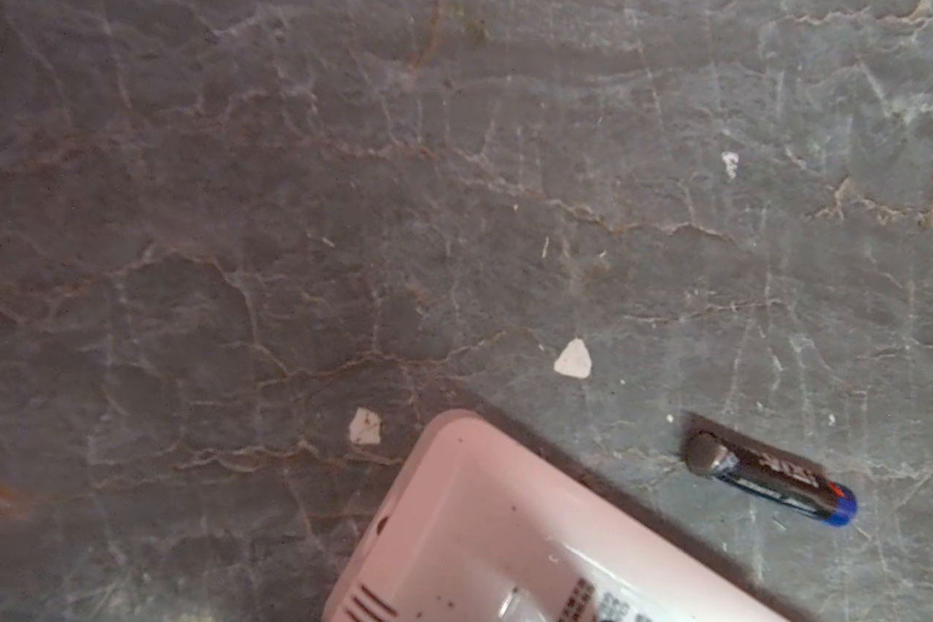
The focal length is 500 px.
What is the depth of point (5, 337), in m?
0.089
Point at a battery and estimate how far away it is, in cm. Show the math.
Position in the image: (744, 463)
Edges: (687, 443), (856, 507)
Size in the image = sqrt((856 - 687)^2 + (507 - 443)^2) = 181 px
Real size: about 4.4 cm
Depth = focal length * real size / size in the image = 500 * 4.4 / 181 = 12.2 cm
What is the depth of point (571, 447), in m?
0.113
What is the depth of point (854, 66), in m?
0.126
